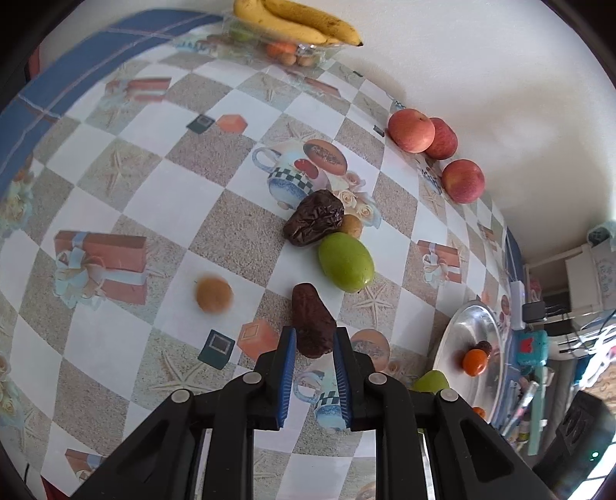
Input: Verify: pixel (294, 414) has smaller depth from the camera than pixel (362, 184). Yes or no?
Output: yes
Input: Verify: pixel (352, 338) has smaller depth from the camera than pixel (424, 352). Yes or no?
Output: yes
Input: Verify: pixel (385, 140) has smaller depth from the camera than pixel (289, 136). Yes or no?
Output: no
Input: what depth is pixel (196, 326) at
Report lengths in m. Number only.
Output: 0.149
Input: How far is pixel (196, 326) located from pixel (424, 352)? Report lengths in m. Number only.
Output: 0.236
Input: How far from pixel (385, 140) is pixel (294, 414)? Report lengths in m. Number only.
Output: 0.350
